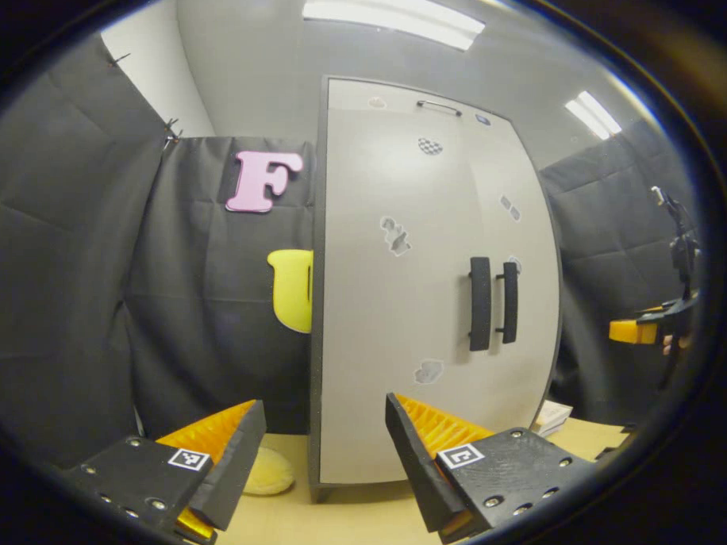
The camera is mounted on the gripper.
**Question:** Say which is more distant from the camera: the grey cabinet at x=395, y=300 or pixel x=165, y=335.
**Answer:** Pixel x=165, y=335

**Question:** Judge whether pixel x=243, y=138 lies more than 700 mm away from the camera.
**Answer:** Yes

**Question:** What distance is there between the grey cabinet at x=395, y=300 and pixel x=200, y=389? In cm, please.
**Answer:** About 78.1 cm

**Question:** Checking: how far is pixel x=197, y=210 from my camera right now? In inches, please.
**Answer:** About 31.5 in

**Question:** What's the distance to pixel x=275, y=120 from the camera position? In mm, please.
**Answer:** About 2056 mm

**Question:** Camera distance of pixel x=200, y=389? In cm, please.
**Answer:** About 66.1 cm

